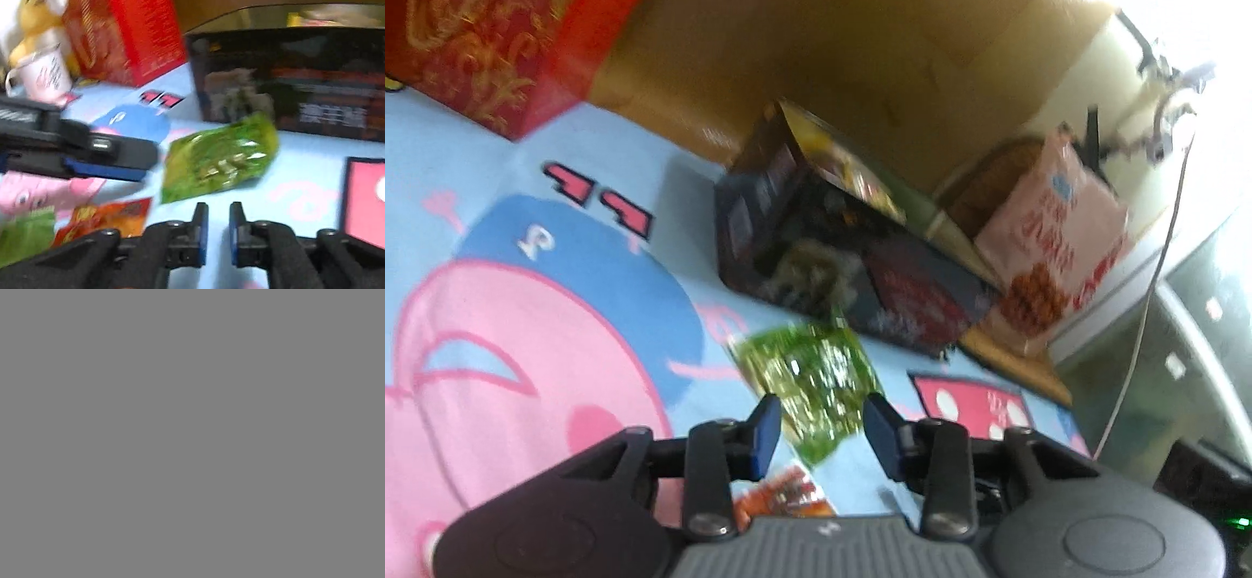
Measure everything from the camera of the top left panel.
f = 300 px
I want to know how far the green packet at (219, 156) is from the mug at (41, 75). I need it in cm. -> 38.8
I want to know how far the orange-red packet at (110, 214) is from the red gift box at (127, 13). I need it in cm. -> 27.7
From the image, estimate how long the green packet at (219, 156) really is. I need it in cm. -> 8.7
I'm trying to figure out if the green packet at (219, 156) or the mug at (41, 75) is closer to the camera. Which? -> green packet
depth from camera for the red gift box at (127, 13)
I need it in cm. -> 36.4
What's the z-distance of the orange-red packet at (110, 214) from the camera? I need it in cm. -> 19.8
